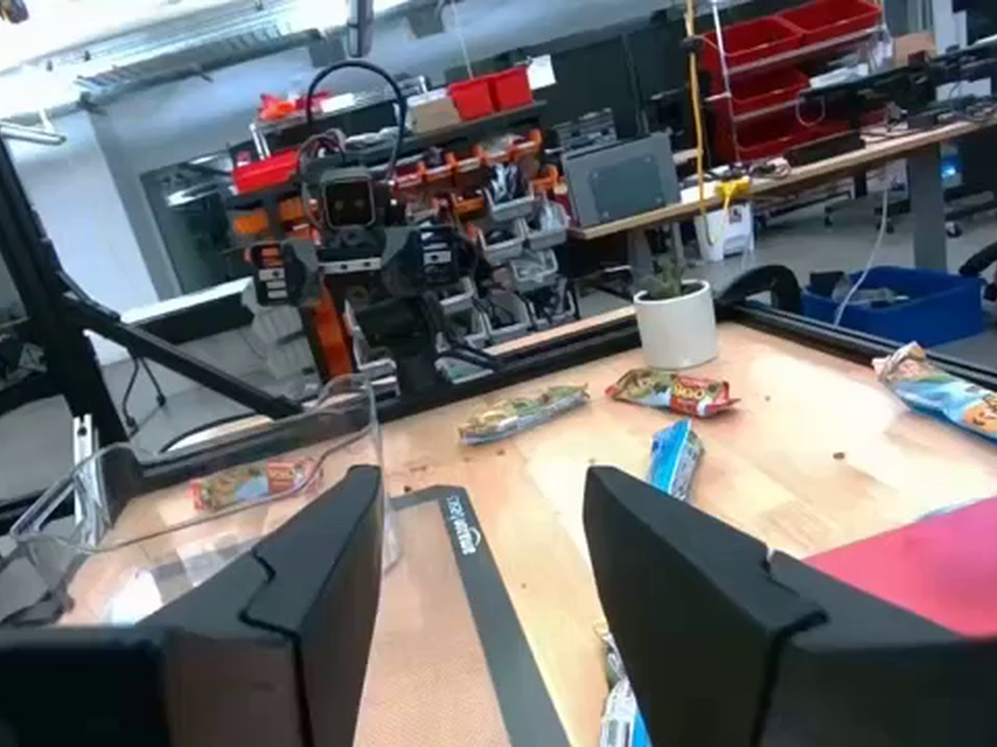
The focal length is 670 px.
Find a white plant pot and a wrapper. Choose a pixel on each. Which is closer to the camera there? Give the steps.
White plant pot: pixel (678, 324), depth ~ 66.4 cm
Wrapper: pixel (995, 416), depth ~ 41.0 cm
Depths: 41.0 < 66.4
Answer: wrapper
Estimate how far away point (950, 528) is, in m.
0.261
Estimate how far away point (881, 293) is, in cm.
268.5
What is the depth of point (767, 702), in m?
0.061
